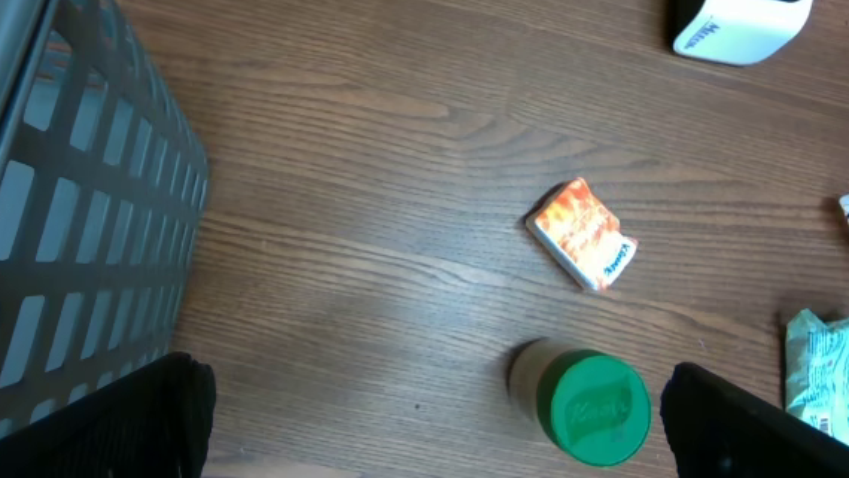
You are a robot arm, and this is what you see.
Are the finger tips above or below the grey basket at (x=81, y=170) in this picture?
below
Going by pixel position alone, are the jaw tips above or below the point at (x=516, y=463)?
above
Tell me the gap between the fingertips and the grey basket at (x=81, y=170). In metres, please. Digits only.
0.139
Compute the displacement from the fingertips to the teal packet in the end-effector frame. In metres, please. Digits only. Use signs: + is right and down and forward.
(0.321, 0.217, 0.212)
